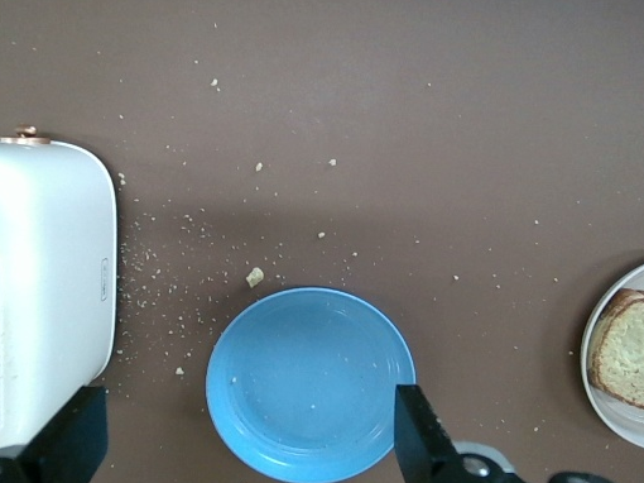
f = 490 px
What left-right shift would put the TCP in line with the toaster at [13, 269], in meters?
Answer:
left by 0.159 m
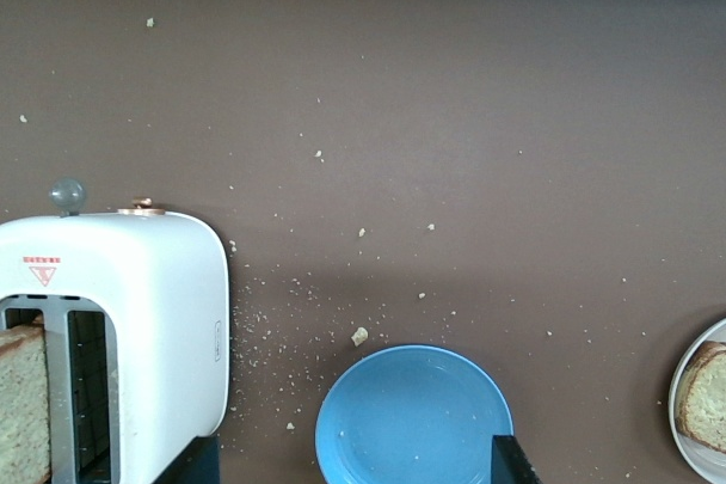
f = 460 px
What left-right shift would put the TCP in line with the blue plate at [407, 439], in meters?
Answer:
right by 0.032 m
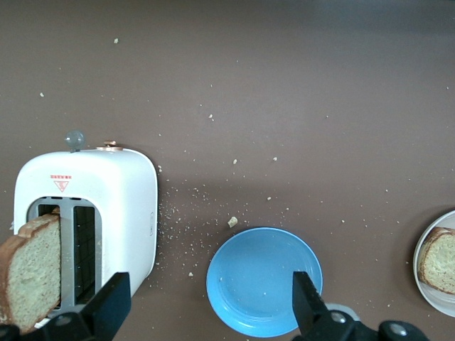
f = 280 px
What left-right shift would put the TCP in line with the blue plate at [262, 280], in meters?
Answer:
right by 0.068 m
